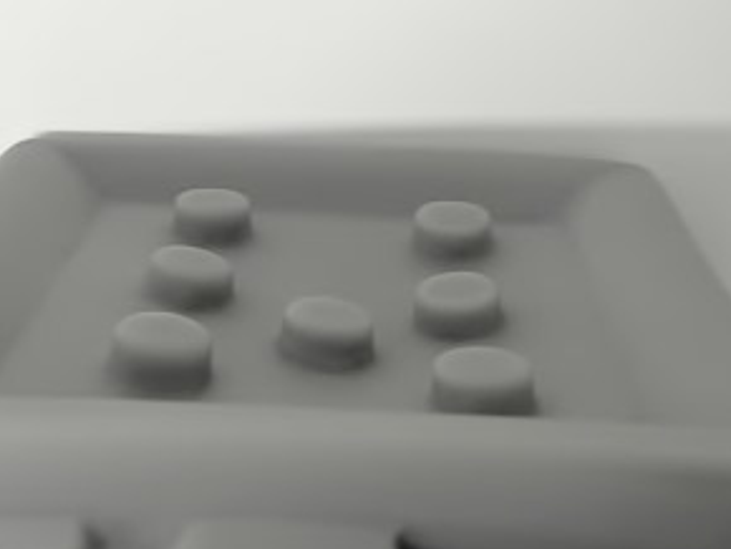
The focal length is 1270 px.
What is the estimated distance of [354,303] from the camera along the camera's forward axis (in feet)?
0.306

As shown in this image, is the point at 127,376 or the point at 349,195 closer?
the point at 127,376

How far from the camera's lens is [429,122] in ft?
0.366

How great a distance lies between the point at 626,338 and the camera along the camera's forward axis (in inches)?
3.57

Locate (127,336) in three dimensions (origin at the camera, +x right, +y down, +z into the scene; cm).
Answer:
(-1.5, 0.4, 8.2)

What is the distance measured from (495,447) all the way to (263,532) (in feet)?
0.047

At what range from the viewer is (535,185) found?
109mm

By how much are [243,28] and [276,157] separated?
0.011 m

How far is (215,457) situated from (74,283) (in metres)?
0.026

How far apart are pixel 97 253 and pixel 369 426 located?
34mm

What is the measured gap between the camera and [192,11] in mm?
108

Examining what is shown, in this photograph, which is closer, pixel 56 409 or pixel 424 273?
pixel 56 409

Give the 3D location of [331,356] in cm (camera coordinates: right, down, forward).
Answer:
(-0.2, 0.5, 8.5)

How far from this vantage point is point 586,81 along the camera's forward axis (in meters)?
0.111

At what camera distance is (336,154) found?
0.361 ft

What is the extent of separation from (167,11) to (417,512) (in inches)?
2.08

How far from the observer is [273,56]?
10.9 cm

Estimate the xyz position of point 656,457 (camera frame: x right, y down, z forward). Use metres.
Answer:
(0.017, 0.010, 0.075)

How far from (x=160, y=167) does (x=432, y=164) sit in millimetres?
23

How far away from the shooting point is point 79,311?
0.090 meters

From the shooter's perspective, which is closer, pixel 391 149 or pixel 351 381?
pixel 351 381
